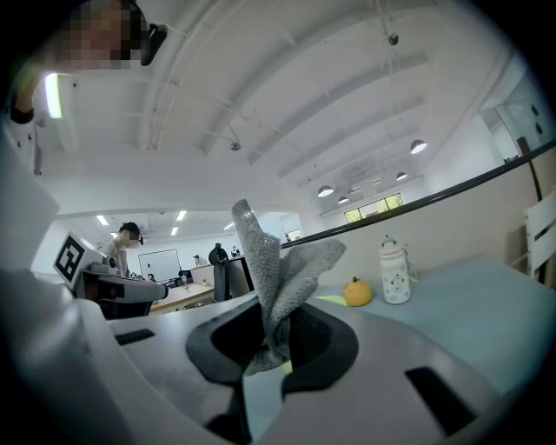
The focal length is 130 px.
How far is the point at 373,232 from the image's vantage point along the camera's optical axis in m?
0.45

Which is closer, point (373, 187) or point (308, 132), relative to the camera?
point (308, 132)

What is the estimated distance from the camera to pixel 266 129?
8.512 feet

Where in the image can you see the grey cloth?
[276,278]

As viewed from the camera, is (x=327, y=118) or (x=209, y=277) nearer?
(x=209, y=277)

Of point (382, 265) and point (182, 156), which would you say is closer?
point (382, 265)

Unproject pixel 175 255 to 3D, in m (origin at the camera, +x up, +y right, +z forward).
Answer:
(-0.848, -2.947, 3.166)

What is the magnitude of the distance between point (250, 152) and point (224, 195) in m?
1.35

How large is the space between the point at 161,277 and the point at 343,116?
21.206 ft

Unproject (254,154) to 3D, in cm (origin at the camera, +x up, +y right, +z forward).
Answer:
(195.0, -62.8, 327.2)

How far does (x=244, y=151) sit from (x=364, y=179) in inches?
196.03

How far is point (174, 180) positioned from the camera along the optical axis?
2200 mm

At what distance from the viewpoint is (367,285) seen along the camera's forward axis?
0.35 metres

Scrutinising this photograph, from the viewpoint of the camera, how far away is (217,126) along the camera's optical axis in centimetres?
210.4

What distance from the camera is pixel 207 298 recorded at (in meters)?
1.14

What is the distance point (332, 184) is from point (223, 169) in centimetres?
452.6

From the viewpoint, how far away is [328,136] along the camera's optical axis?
3.22m

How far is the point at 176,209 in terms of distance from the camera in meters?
2.21
